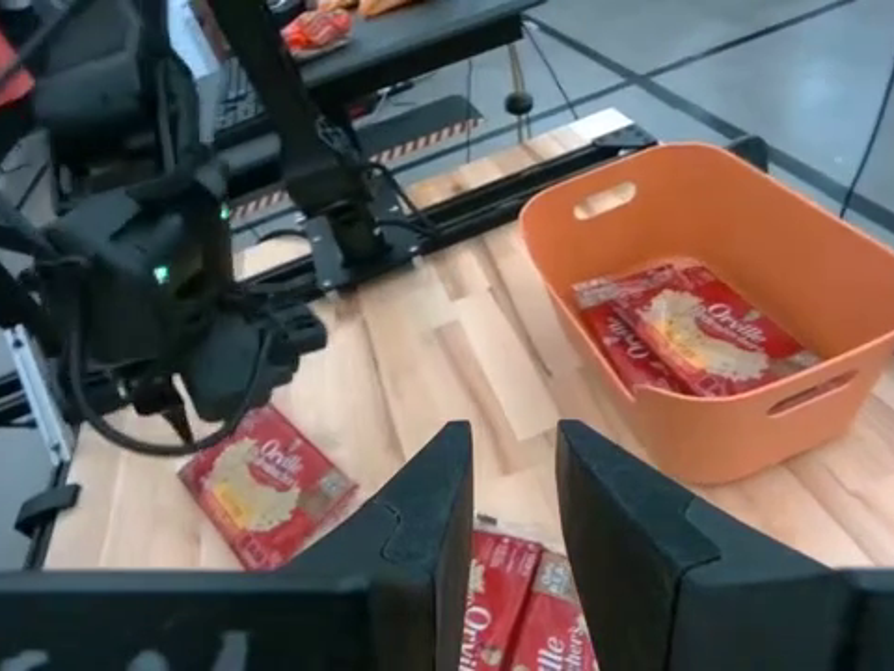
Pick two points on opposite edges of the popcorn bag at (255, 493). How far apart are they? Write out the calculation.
Real size: about 9.9 cm
Endpoints: (220, 529), (309, 442)
Size in the image = sqrt((309 - 220)^2 + (529 - 442)^2) = 124 px
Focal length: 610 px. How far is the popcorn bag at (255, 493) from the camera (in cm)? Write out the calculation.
Distance from the camera = focal length * real size / size in the image = 610 * 9.9 / 124 = 48.7 cm
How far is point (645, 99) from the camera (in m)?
2.729
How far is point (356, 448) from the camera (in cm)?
53.4
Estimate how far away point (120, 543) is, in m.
0.520
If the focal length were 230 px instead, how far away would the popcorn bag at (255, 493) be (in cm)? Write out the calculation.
Distance from the camera = focal length * real size / size in the image = 230 * 9.9 / 124 = 18.4 cm
